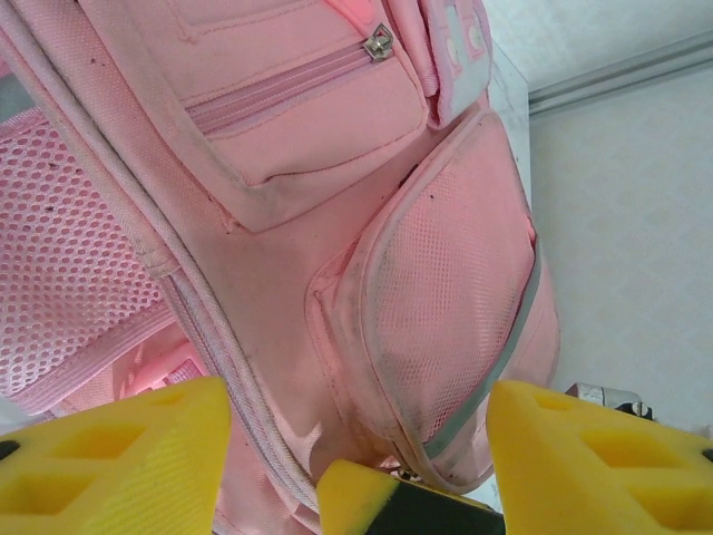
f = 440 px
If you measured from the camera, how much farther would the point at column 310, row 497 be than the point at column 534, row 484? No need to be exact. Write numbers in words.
eight centimetres
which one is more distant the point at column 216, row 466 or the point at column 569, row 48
the point at column 569, row 48
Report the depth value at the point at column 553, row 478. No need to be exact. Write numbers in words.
seven centimetres
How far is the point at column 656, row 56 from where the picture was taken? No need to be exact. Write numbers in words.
fifty-nine centimetres
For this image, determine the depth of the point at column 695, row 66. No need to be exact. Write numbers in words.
fifty-seven centimetres
